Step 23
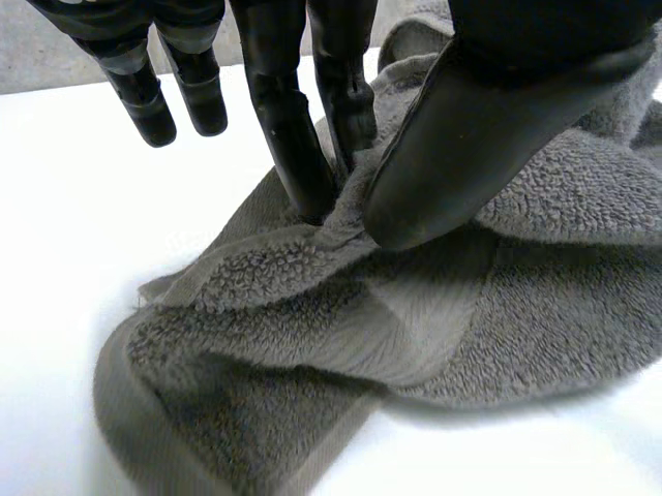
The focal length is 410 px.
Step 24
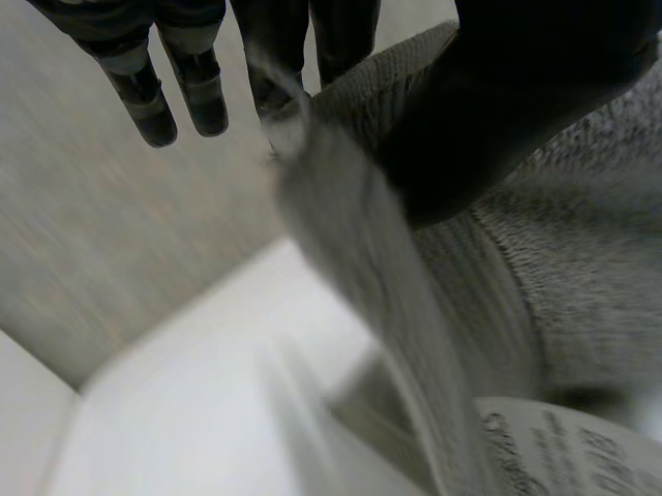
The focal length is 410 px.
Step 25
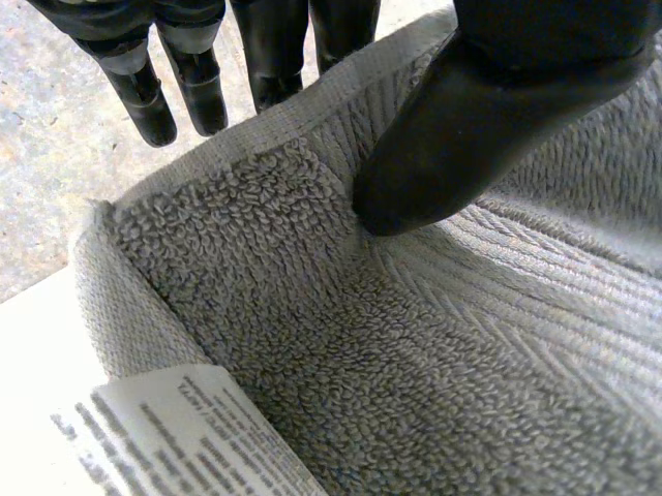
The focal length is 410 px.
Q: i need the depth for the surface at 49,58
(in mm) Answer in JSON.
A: {"value_mm": 446}
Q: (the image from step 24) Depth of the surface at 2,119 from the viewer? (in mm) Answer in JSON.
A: {"value_mm": 490}
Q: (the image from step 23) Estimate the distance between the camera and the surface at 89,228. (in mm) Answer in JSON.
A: {"value_mm": 332}
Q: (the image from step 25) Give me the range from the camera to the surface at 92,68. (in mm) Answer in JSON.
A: {"value_mm": 469}
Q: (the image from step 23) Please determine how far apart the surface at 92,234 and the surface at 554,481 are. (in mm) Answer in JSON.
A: {"value_mm": 352}
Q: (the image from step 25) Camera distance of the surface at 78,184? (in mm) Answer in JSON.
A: {"value_mm": 487}
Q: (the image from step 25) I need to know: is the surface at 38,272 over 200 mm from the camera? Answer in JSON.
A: {"value": true}
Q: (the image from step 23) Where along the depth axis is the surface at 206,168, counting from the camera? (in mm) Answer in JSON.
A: {"value_mm": 405}
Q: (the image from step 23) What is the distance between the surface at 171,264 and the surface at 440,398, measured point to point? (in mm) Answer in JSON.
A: {"value_mm": 221}
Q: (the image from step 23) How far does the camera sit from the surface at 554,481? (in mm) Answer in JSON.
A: {"value_mm": 191}
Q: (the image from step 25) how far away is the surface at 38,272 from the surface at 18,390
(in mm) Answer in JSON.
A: {"value_mm": 218}
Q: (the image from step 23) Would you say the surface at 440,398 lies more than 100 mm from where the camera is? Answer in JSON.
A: {"value": true}
